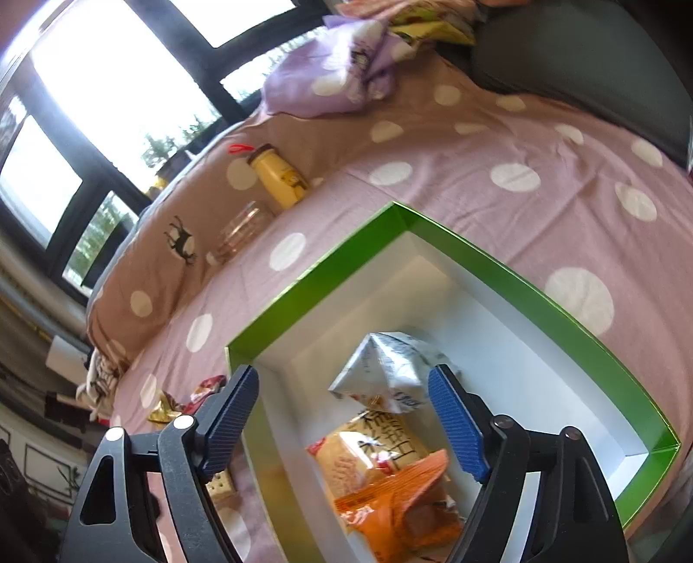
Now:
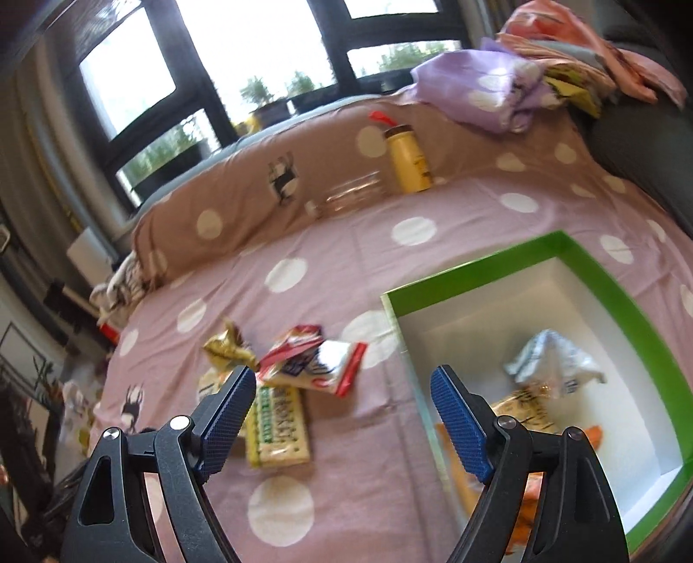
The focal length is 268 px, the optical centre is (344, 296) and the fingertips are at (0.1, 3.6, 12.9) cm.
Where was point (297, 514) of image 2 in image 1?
[240, 536]
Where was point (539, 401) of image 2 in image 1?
[387, 417]
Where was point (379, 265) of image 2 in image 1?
[260, 299]
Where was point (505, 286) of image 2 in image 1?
[361, 281]
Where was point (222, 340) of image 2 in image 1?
[158, 409]
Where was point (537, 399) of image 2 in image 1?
[384, 416]
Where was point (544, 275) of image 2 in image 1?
[408, 253]
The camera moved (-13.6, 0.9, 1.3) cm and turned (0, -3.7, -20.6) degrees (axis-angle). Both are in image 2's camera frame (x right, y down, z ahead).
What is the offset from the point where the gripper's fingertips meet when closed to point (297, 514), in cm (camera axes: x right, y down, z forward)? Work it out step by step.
Match in image 1: (240, 536)
Lens distortion: too large to triangulate
Depth: about 17.0 cm
Right of the camera: about -4.0 cm
Down from the camera: about 18.6 cm
From the fingertips = (right, down, depth) - fingertips = (-4.0, 18.6, 17.0) - (0.1, 3.6, 12.9) = (-4.1, 15.0, 4.1) cm
Between the fingers? no
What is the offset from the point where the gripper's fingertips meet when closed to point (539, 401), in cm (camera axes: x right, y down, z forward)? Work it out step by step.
Match in image 1: (387, 417)
Lens distortion: too large to triangulate
Depth: about 14.8 cm
Right of the camera: about 14.4 cm
Down from the camera: about 7.8 cm
From the fingertips = (right, down, depth) - fingertips = (14.4, 7.8, 14.8) - (0.1, 3.6, 12.9) = (14.3, 4.2, 1.9) cm
Between the fingers? no
